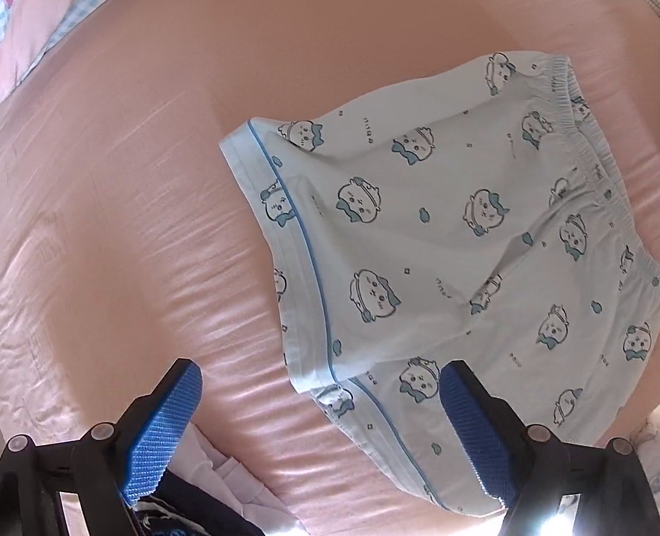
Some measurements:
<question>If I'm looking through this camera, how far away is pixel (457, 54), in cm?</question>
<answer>24.6 centimetres</answer>
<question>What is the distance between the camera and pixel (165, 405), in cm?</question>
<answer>8.3 centimetres</answer>
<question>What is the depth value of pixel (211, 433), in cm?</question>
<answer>29.6 centimetres</answer>
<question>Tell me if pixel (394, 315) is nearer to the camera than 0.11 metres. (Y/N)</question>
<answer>N</answer>
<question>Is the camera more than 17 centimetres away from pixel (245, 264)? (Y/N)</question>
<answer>Y</answer>
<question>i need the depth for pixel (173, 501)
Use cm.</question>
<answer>19.7 centimetres</answer>
